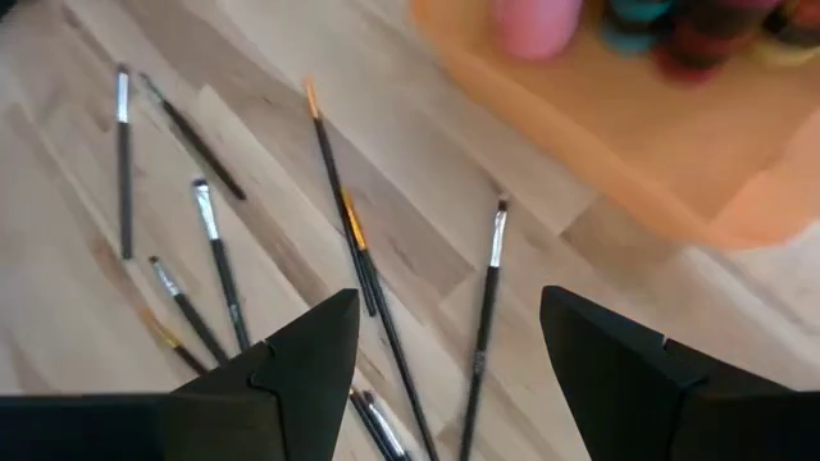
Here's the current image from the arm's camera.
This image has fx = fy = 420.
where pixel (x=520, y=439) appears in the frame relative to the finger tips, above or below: below
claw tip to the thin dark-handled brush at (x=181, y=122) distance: 27.8 cm
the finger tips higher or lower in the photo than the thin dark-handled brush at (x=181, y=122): lower
